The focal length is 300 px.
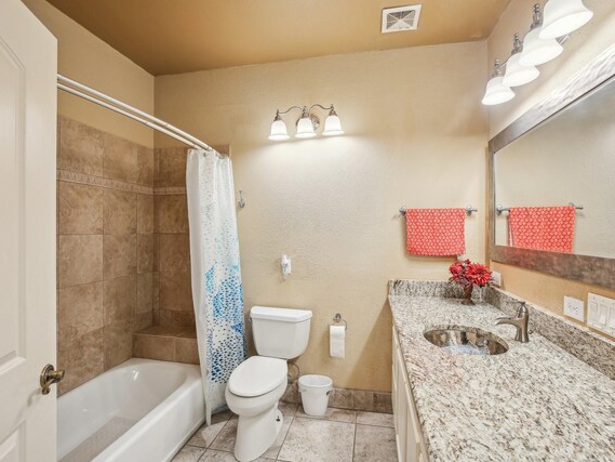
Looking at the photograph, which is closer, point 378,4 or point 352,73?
point 378,4

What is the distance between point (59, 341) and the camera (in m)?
1.73

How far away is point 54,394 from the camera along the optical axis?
37.0 inches

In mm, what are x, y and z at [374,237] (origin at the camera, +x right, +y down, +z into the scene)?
(492, 47, 2188)

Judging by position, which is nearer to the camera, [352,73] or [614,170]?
[614,170]

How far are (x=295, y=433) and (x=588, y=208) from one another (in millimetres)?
1989

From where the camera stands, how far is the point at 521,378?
3.21 feet

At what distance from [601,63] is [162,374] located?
2.85 m

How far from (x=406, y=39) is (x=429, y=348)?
1989 mm

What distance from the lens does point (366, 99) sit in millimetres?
2199

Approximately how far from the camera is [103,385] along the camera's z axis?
1.96 metres

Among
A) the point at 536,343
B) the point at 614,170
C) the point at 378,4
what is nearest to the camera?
the point at 614,170

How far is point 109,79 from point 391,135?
208 cm

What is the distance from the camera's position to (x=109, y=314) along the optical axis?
6.79 feet

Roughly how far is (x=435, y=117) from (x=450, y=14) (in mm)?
590

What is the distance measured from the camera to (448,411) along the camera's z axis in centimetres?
81

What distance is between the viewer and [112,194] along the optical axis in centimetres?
210

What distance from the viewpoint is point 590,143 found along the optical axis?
1127mm

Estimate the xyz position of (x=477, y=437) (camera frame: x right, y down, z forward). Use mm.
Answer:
(402, 489, 707)

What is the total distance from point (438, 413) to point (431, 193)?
5.28 feet

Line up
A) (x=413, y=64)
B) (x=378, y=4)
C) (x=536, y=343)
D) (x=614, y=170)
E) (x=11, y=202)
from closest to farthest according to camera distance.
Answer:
(x=11, y=202), (x=614, y=170), (x=536, y=343), (x=378, y=4), (x=413, y=64)

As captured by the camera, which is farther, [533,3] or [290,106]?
[290,106]

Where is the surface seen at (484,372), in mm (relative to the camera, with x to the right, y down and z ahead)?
(600, 479, 1012)
